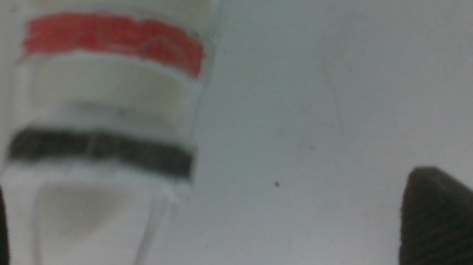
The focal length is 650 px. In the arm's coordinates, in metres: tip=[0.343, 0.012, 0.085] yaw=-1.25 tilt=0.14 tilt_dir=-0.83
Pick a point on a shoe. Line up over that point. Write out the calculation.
Shoe: at (117, 46)
Spot straight below the gripper: (177, 142)
Gap right in the image ≈ -0.012 m
Gap up in the image ≈ 0.024 m
Image right, in the arm's axes = (cos(yaw), sin(yaw)) = (cos(-1.25), sin(-1.25)) = (0.315, -0.949)
Image up, in the arm's axes = (-sin(yaw), cos(yaw)) = (0.949, 0.315)
Move = gap right · image right + gap up · image up = -0.012 · (0.315, -0.949) + 0.024 · (0.949, 0.315) = (0.019, 0.019) m
Goal = tip + move = (0.343, 0.012) + (0.019, 0.019) = (0.362, 0.031) m
Length of the move = √(0.019² + 0.019²) = 0.027 m
Lined up before the move (within 0.02 m)? 0.027 ≥ 0.02, so no
